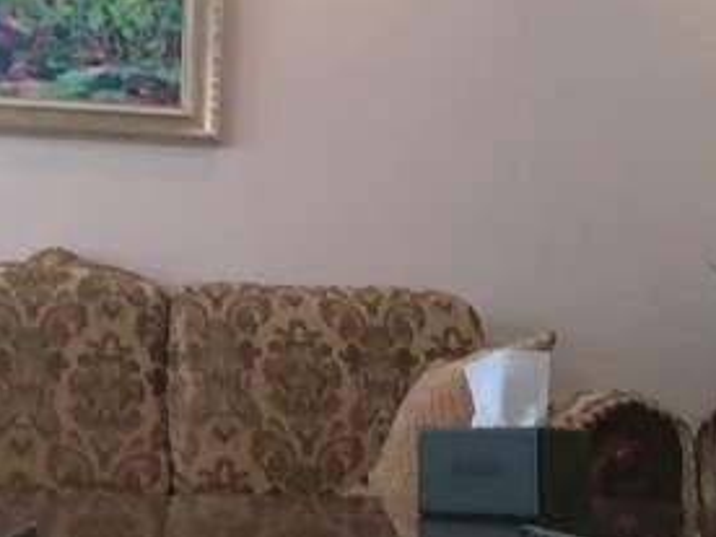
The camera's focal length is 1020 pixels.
> Compared to 10cm, is the paper at pixel column 512, row 377 wider? Return JSON.
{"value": false}
> Depth reading at the paper at pixel column 512, row 377, in centimetres? Return JSON.
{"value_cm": 92.3}
